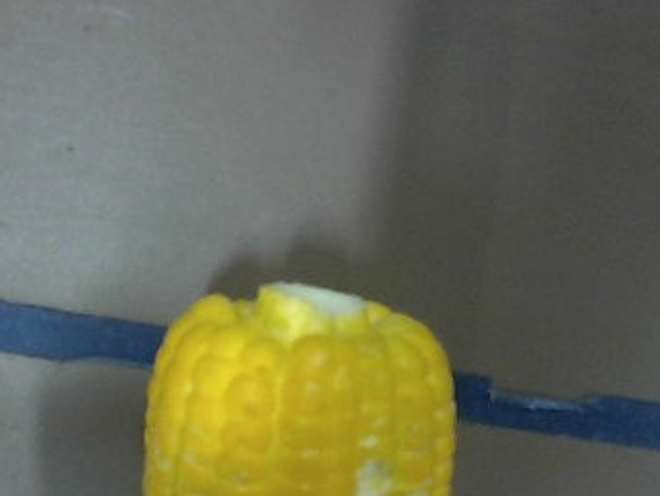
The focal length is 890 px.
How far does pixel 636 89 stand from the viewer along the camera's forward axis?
0.171 metres

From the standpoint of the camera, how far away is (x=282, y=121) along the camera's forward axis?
0.165 metres

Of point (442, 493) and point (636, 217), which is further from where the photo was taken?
point (636, 217)

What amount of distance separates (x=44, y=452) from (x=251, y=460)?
0.062 m

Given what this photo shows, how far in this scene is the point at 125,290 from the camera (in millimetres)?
166

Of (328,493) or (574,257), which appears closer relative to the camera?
(328,493)

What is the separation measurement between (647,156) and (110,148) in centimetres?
10.1

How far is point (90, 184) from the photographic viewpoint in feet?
0.534

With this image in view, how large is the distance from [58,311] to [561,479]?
106 millimetres

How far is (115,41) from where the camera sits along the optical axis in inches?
6.27

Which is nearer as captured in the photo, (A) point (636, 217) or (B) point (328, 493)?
(B) point (328, 493)

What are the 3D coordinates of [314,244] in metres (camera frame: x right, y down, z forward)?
(-0.003, -0.001, 0.169)

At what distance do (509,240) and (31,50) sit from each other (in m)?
0.095

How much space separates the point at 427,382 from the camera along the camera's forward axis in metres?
0.136

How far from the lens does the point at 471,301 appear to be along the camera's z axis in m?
0.174

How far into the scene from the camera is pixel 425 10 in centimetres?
16.4

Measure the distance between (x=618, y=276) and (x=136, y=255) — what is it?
93 mm

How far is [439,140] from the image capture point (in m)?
0.168

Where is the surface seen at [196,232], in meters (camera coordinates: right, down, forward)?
(-0.025, -0.003, 0.166)

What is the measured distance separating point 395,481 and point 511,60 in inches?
3.20

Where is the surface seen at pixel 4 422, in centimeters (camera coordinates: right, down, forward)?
(-6.3, 3.4, 16.8)
